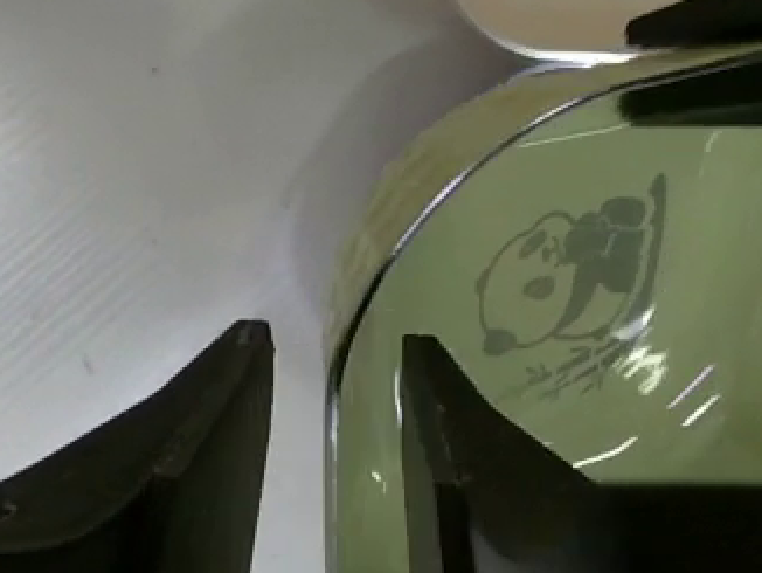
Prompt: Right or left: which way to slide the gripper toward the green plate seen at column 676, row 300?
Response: right

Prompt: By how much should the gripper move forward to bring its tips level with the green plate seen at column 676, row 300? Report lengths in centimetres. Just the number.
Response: 4.9

